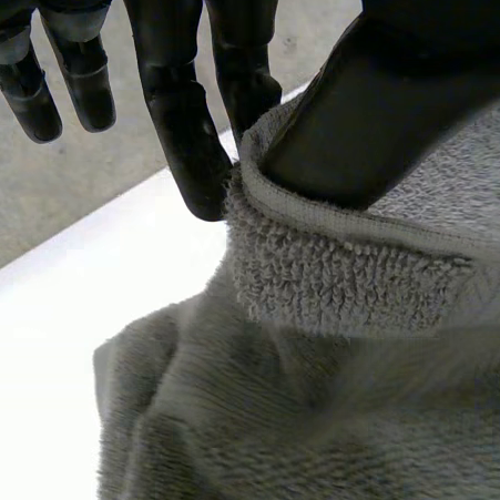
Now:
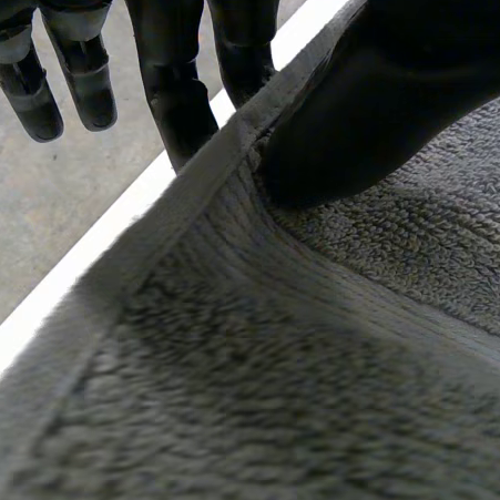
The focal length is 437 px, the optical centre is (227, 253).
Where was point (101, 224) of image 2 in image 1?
[86, 221]
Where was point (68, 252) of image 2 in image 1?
[51, 237]
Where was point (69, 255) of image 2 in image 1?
[50, 241]
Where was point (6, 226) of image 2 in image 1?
[2, 201]
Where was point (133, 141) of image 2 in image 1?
[136, 154]
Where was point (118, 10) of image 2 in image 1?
hidden
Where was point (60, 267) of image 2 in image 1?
[39, 249]
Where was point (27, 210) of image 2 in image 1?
[24, 191]
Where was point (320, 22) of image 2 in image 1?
hidden
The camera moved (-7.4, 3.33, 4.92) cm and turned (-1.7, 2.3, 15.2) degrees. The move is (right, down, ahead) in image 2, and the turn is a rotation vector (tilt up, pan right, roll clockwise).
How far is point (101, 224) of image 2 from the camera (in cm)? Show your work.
Same point in image 1: (86, 221)
Lens distortion: small
Corrected for the turn = (86, 221) rotated by (1.7, -2.3, -15.2) degrees = (61, 249)
Parallax in x = 61 - 101 = -40 px
Pixels from centre = 61 - 227 = -166 px
Depth = (focal length * move right - pixels from centre * move ahead) / parallax = (437 * (-7.4) - (-166) * 4.92) / (-40) = (-3233.8 - (-816.72)) / (-40) = -2417.08 / (-40) = 60.4 cm
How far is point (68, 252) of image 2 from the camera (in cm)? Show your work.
Same point in image 1: (51, 237)
Lens distortion: small
Corrected for the turn = (51, 237) rotated by (1.7, -2.3, -15.2) degrees = (31, 274)
Parallax in x = 31 - 68 = -37 px
Pixels from centre = 31 - 227 = -196 px
Depth = (focal length * move right - pixels from centre * move ahead) / parallax = (437 * (-7.4) - (-196) * 4.92) / (-37) = (-3233.8 - (-964.32)) / (-37) = -2269.48 / (-37) = 61.3 cm
